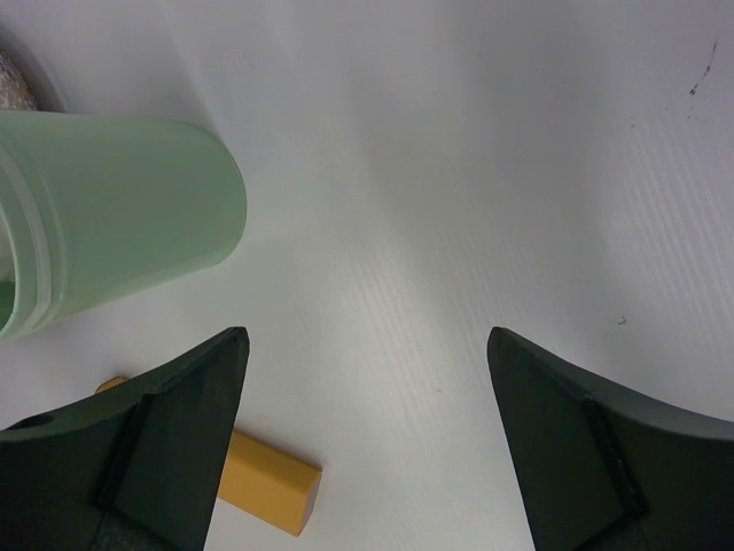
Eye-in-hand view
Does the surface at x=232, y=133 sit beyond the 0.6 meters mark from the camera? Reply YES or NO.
NO
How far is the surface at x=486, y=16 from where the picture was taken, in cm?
Looks like 23.3 centimeters.
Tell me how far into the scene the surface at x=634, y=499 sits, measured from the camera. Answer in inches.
About 2.7 inches from the camera.
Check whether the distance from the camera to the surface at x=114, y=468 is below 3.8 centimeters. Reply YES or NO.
NO
